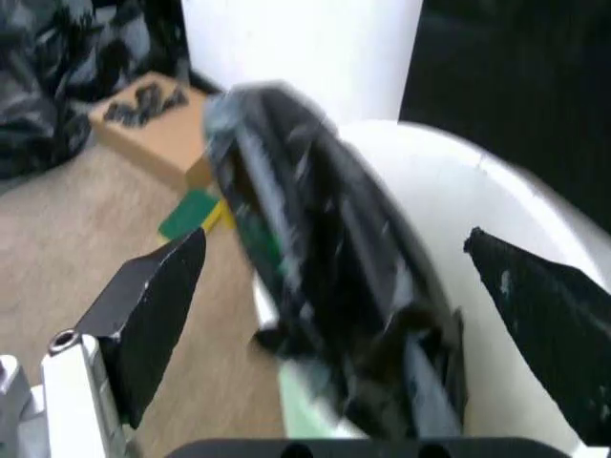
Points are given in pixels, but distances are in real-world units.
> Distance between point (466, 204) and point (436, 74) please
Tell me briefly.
About 14cm, straight-line.
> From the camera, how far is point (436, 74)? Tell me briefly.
About 38cm.
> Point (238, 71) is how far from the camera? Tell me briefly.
Estimated at 71cm.
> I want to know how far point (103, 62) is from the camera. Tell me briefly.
The depth is 78cm.
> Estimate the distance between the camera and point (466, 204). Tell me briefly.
Close to 31cm.
